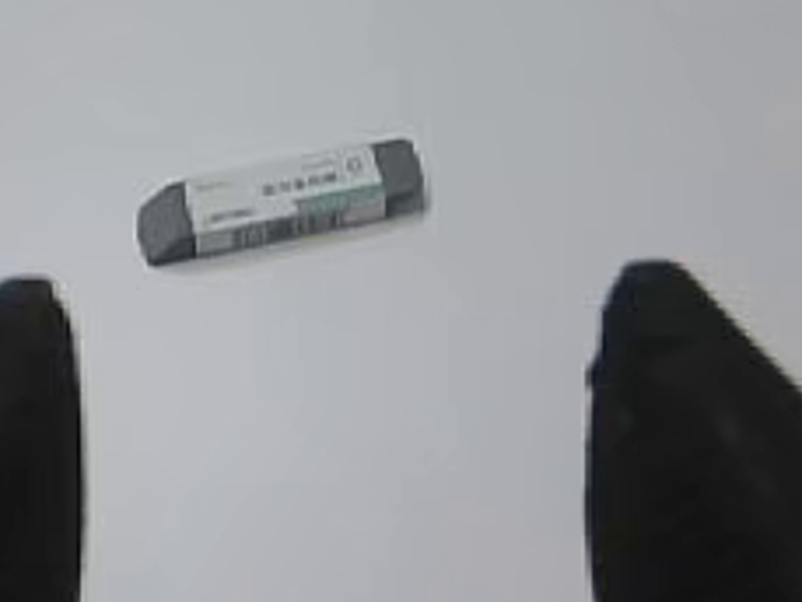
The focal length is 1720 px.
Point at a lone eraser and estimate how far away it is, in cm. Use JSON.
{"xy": [281, 201], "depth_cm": 37.8}
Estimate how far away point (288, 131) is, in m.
0.400
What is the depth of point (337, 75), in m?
0.410
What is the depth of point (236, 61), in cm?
41.2
